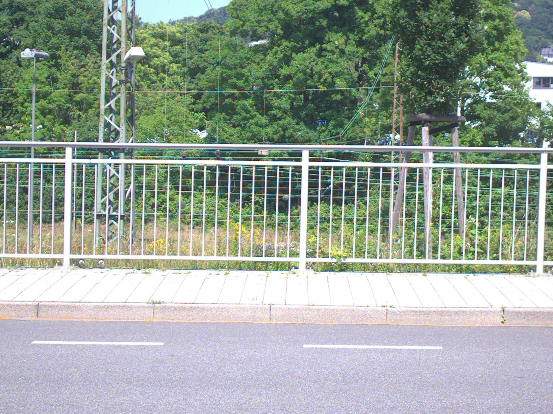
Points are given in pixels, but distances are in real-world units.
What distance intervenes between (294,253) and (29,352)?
4789 millimetres

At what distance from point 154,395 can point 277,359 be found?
151cm

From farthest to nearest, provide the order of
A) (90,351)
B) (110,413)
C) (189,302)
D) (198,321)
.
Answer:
1. (189,302)
2. (198,321)
3. (90,351)
4. (110,413)

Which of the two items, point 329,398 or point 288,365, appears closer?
point 329,398

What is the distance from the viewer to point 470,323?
984 centimetres

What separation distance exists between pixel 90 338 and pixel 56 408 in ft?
7.76

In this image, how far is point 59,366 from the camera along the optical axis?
7.66m

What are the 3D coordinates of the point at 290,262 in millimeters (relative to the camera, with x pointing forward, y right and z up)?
(12753, 149, -585)

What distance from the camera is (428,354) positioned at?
8322 mm

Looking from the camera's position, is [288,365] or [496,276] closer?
[288,365]

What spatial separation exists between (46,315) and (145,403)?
3.73 meters

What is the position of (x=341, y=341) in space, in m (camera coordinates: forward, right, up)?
(8.82, 0.48, -0.98)

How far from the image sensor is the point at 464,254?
1447 cm

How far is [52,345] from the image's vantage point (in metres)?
8.51

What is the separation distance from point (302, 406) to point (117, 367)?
1.55 m

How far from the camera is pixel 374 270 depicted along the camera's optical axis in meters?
12.2

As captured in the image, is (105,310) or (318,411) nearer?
(318,411)

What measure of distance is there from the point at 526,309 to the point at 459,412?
13.4 feet

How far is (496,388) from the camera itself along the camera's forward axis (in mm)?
7126

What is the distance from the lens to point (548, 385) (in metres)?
7.11

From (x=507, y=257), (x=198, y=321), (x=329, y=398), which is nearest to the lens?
(x=329, y=398)

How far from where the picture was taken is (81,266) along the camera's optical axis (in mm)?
12074

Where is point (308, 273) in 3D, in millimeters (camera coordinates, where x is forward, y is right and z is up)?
(11845, 313, -650)
